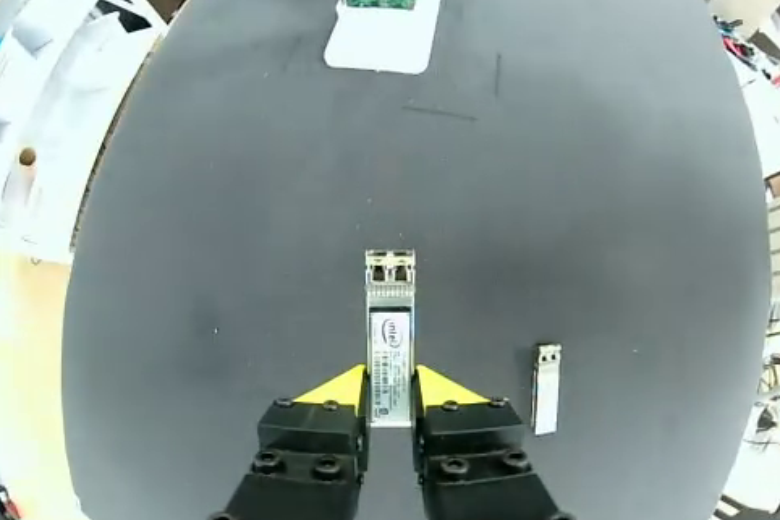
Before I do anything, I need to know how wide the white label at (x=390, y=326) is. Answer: 1.4 centimetres
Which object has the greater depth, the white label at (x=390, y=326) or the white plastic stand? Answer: the white plastic stand
